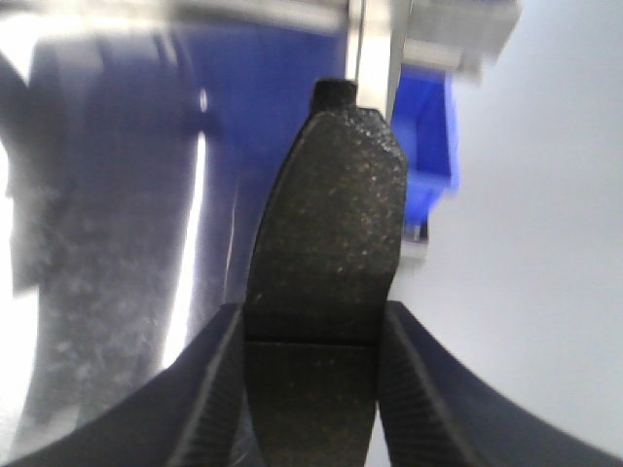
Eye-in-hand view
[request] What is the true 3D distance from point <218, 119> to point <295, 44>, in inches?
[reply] 5.5 in
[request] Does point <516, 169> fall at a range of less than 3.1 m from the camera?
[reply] Yes
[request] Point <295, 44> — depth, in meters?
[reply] 0.542 m
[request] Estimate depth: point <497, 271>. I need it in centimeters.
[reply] 116.7 cm
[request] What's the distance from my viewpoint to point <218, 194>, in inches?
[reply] 16.6 in
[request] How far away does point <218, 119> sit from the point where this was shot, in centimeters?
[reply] 47.5 cm
